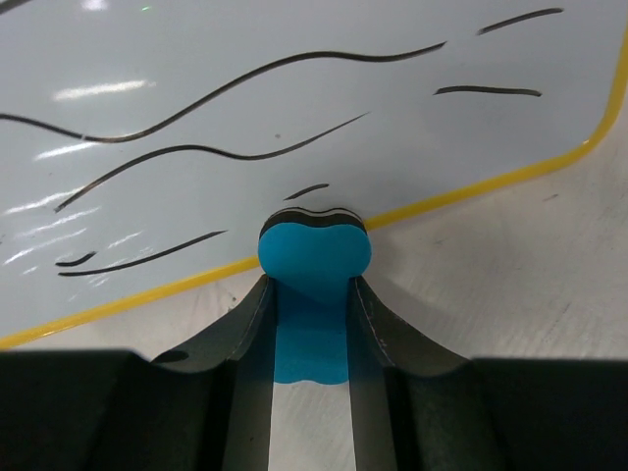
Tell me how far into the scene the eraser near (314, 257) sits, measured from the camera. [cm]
13.9 centimeters
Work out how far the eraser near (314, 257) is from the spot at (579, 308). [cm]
11.3 centimeters
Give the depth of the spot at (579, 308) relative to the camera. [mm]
156 millimeters
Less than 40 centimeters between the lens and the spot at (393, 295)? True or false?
true
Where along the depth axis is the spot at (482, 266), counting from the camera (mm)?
172 millimeters
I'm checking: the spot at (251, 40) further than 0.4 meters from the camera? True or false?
false
